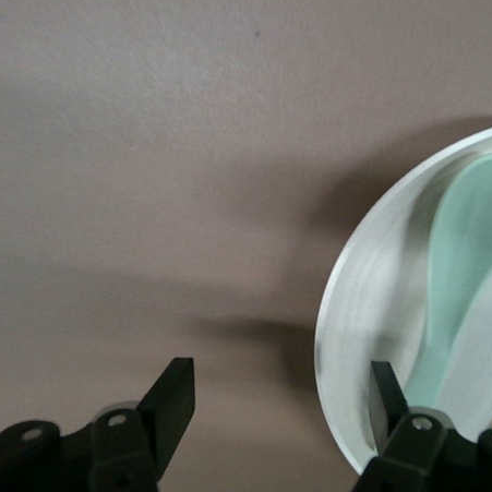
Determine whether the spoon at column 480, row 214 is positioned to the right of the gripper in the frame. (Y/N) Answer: Y
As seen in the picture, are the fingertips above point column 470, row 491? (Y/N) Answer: Y
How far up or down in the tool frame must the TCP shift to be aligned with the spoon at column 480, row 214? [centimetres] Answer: up: 6.9
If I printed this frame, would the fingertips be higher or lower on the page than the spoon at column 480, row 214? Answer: lower
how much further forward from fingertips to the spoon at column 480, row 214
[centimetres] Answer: 2.3
